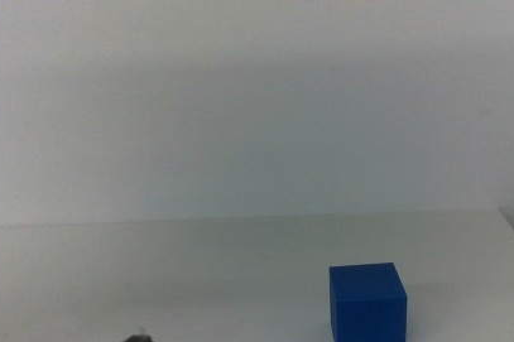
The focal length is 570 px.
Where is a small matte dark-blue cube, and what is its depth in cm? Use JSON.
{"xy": [368, 292], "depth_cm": 39.7}
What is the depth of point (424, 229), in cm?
62.1
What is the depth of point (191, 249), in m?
0.592
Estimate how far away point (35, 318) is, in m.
0.480
